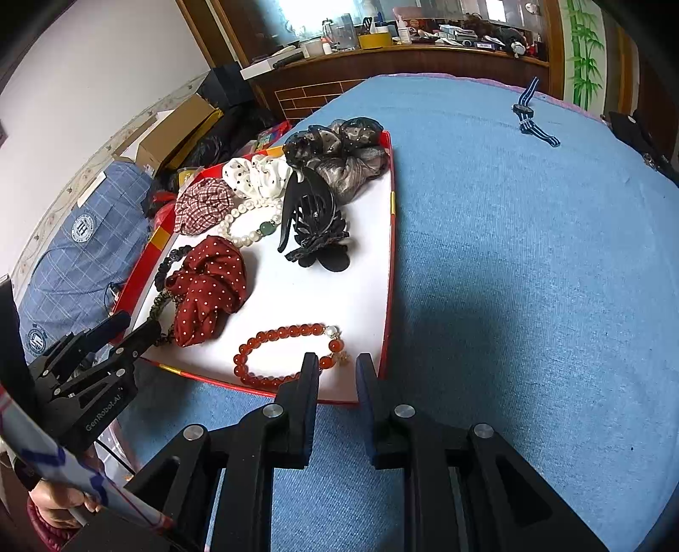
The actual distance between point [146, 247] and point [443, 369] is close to 32 centimeters.
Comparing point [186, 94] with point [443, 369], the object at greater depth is point [186, 94].
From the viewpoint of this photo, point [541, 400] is 11 centimeters away.
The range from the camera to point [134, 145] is 82 centimeters.
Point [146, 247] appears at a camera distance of 24 centimeters.
